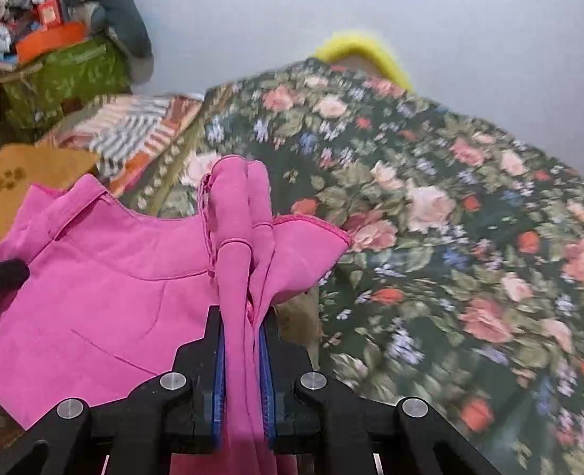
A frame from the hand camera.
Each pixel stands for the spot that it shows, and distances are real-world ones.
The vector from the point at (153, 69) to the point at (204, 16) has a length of 36.8 centimetres.
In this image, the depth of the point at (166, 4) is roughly 103.0 centimetres.
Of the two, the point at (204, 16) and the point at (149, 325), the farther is the point at (204, 16).
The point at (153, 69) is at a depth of 125.6 centimetres.
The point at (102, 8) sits 90.7 centimetres from the camera.
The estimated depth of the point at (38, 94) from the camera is 90.3 centimetres.
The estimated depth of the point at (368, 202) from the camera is 33.0 centimetres.
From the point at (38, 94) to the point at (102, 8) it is 43.5 centimetres.
